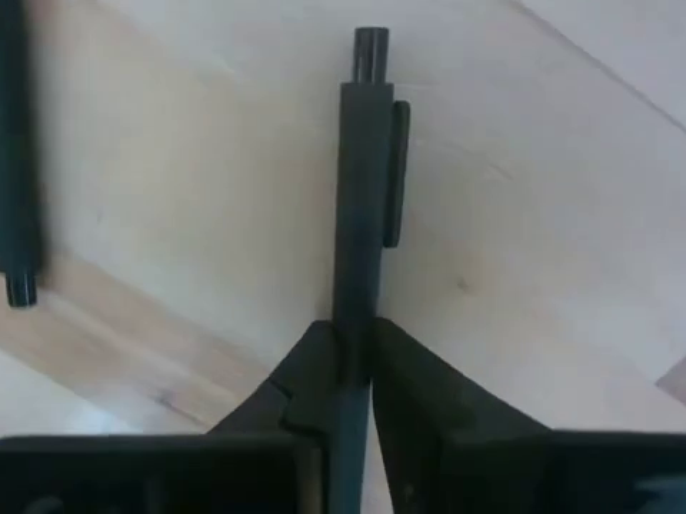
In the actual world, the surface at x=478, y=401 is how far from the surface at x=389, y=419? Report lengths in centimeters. Straight line: 1.8 cm.
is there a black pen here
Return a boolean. true
